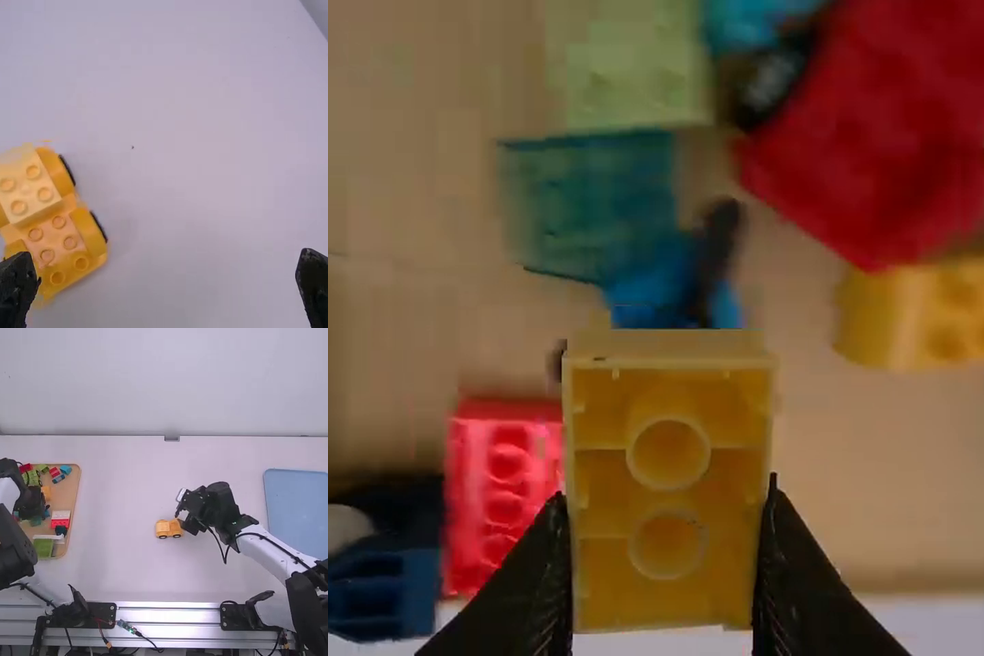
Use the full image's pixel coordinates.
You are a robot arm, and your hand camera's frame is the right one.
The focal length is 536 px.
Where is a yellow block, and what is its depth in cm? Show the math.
Location: (667, 478)
Opposite edges: (668, 331), (668, 626)
Size in pixels = 626 - 331 = 295 px
True size ≈ 4.8 cm
Distance = focal length * true size / size in pixels = 536 * 4.8 / 295 = 8.7 cm
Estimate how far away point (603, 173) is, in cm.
12.5
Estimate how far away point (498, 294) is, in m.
0.146
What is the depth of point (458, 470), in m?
0.155
